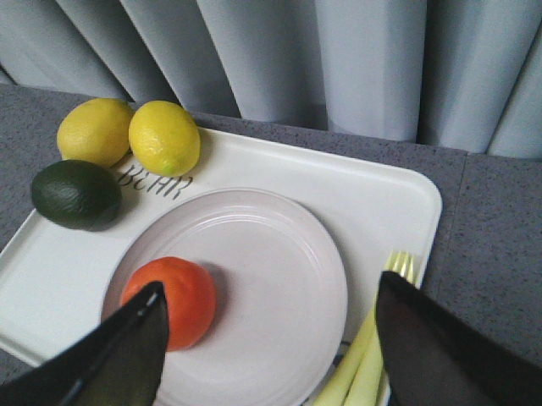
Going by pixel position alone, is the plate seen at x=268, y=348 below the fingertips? Yes.
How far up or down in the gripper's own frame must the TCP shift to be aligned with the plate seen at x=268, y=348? Move 0.147 metres down.
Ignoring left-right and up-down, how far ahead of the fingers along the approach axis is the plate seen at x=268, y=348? Something like 0.152 metres.
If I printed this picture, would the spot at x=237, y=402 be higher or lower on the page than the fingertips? The spot at x=237, y=402 is lower in the picture.
